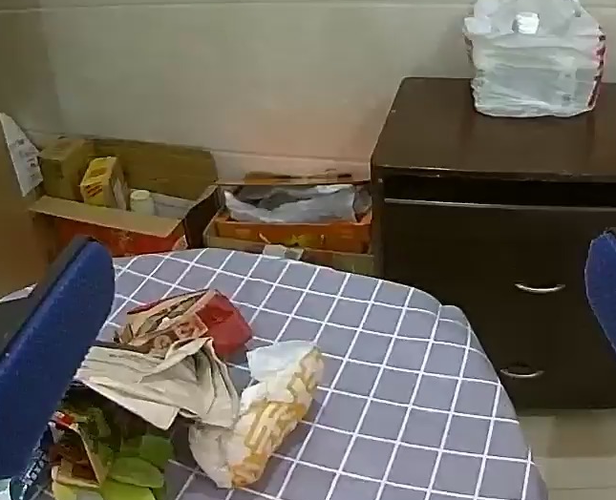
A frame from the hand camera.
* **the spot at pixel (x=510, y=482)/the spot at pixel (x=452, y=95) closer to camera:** spot at pixel (x=510, y=482)
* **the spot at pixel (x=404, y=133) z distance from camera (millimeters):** 1005
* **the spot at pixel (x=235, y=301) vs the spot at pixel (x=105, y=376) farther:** spot at pixel (x=235, y=301)
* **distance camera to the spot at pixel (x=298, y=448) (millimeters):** 448
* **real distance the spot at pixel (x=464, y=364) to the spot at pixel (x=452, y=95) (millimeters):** 756
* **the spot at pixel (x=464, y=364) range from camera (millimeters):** 499
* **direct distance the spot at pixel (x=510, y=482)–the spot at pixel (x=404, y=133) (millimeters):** 719
